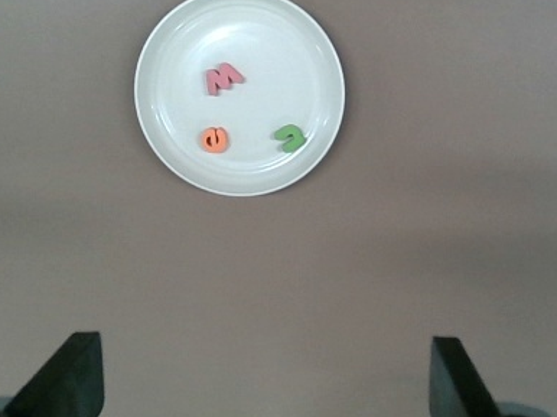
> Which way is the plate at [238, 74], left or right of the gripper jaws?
left
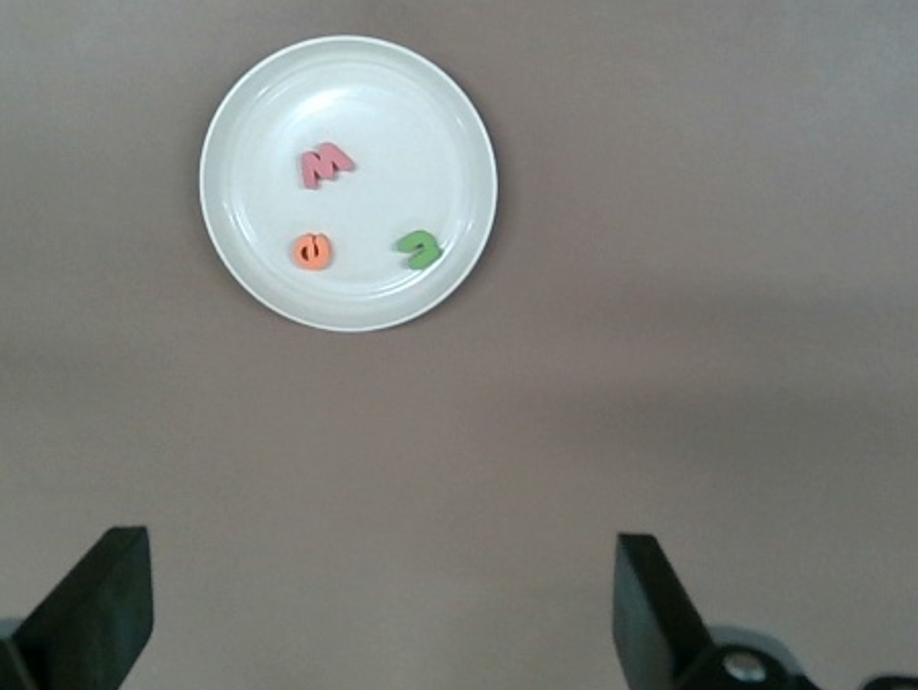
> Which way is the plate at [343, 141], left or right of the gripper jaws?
left
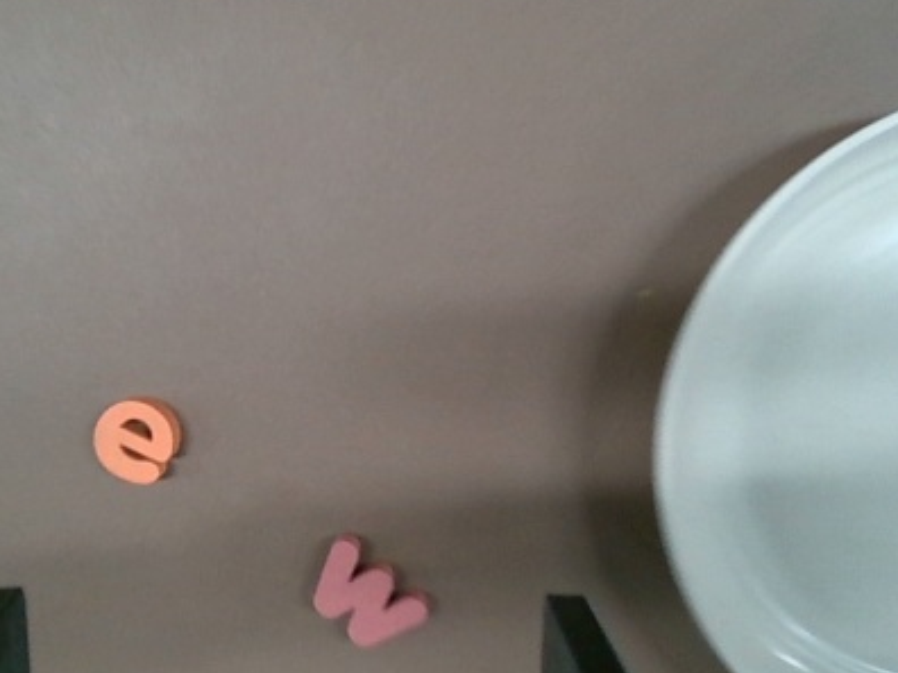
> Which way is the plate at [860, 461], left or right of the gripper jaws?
right
